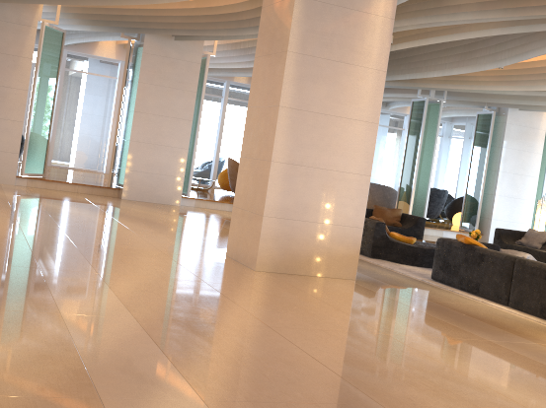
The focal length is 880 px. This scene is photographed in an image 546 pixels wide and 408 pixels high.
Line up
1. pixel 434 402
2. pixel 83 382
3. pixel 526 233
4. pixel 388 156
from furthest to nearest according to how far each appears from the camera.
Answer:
1. pixel 388 156
2. pixel 526 233
3. pixel 434 402
4. pixel 83 382

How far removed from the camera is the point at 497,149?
22.1 metres

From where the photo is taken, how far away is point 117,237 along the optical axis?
11.6 m

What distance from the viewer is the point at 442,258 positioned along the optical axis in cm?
1109

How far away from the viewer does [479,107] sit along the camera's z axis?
75.1 ft

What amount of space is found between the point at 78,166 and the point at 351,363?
21490mm

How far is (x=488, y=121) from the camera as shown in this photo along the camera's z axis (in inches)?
878

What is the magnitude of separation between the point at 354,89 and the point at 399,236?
3.85 meters

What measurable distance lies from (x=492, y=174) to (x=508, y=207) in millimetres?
949

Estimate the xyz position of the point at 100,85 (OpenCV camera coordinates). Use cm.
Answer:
(-496, -346, 2625)

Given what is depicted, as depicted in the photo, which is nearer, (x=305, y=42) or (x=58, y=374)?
(x=58, y=374)

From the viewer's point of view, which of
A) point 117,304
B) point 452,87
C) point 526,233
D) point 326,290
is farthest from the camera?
point 452,87

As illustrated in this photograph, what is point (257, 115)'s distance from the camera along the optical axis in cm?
1063

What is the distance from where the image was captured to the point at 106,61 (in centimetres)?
2624

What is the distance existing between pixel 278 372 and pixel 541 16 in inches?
274

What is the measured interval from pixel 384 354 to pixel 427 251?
269 inches

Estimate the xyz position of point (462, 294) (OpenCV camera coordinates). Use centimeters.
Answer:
(226, 108, 1031)

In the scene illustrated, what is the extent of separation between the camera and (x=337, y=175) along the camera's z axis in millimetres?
10170

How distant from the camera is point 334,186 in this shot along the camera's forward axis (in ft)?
33.4

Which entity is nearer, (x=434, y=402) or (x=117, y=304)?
(x=434, y=402)

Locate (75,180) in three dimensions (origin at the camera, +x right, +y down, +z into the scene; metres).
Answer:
(-4.29, -0.51, 19.93)

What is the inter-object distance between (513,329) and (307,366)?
3.31m
